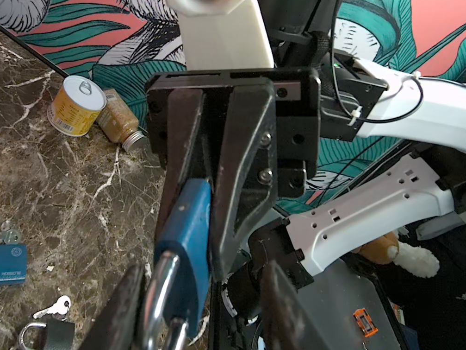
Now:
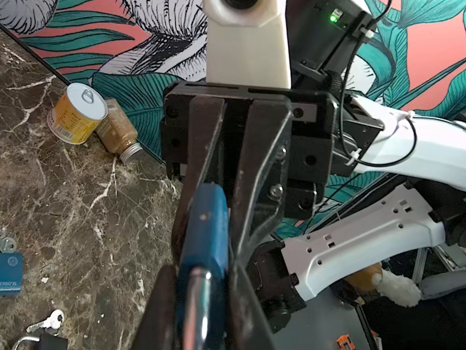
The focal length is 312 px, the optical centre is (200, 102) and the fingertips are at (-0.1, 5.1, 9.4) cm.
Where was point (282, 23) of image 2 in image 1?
[254, 4]
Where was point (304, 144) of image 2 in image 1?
[290, 124]
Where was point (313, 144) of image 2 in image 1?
[300, 123]
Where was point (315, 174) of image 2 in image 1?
[304, 152]
